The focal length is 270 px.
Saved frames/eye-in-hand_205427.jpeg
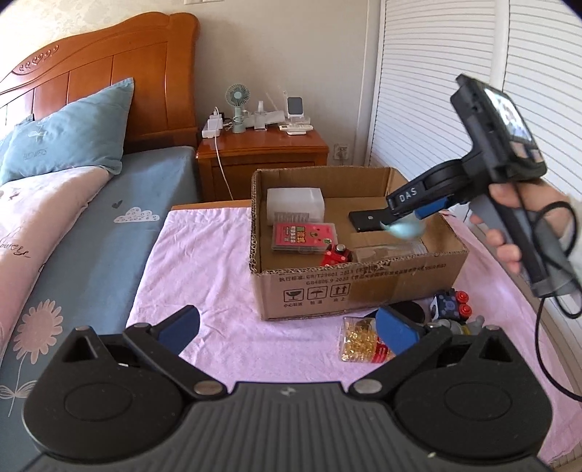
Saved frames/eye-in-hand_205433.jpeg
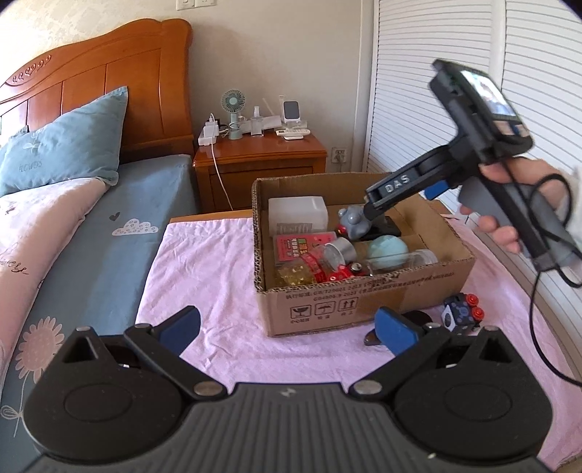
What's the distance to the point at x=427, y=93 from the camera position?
73.5 cm
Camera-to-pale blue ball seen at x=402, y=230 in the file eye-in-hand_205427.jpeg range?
27.4 cm
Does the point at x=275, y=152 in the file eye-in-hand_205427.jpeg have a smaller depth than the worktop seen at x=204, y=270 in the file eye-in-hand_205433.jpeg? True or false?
false
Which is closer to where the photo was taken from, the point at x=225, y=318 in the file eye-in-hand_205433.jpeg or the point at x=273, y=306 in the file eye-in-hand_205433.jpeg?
the point at x=273, y=306 in the file eye-in-hand_205433.jpeg
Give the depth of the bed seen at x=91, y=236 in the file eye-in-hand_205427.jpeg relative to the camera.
53.3 cm
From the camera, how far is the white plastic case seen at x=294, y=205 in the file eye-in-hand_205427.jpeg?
38.2 cm
